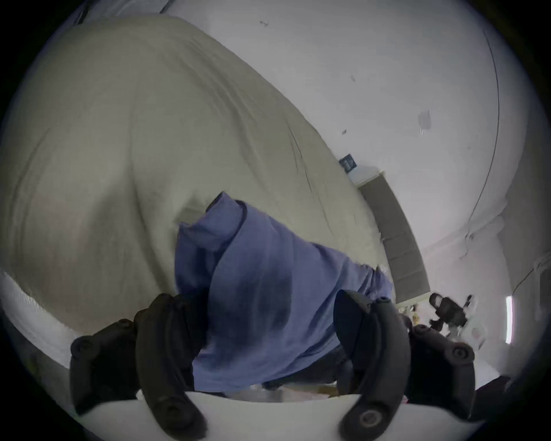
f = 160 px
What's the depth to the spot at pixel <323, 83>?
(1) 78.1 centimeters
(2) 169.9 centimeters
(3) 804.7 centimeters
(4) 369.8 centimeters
(1)
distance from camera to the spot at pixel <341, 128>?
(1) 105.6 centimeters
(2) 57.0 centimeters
(1)
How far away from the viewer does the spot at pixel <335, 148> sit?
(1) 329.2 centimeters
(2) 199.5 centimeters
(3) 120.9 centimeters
(3)
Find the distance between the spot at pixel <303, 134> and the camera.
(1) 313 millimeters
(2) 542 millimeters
(2)
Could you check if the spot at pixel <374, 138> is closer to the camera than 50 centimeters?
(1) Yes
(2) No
(2)
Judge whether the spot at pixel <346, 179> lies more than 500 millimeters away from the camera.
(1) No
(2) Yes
(2)
